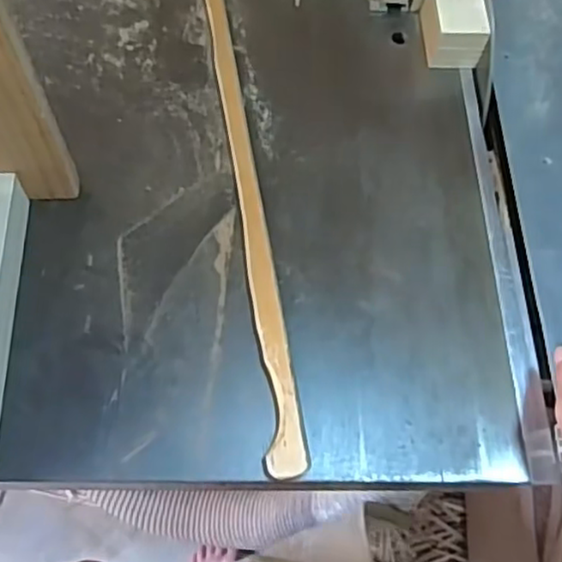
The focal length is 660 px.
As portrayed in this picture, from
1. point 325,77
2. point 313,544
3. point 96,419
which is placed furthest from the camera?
point 313,544

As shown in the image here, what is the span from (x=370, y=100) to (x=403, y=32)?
0.380 feet

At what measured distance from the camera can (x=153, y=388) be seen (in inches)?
24.41

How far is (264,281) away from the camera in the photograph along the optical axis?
647mm

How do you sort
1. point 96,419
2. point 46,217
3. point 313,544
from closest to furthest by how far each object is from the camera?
point 96,419, point 46,217, point 313,544

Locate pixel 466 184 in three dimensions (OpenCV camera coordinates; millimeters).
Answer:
(203, -107, 727)

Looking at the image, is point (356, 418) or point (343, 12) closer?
point (356, 418)

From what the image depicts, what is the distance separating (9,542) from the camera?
1377mm

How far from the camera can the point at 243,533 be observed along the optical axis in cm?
129.5

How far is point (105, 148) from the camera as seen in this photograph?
0.721 m

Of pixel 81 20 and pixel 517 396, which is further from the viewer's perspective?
pixel 81 20

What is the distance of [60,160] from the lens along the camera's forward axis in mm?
628

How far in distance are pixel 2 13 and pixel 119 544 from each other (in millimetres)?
1229

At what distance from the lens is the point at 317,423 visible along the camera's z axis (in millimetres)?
615

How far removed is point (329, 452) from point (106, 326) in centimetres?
24.2

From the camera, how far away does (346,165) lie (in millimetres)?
735

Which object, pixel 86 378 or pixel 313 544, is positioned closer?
pixel 86 378

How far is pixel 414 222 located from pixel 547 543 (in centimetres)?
53.9

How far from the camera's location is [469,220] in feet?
2.324

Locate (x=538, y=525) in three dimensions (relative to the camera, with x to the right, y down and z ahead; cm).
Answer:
(36.2, 34.2, 97.7)

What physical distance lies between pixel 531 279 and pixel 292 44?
0.396 meters

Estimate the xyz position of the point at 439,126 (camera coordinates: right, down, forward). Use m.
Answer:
(0.184, -0.181, 0.761)

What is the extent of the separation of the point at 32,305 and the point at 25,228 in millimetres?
85
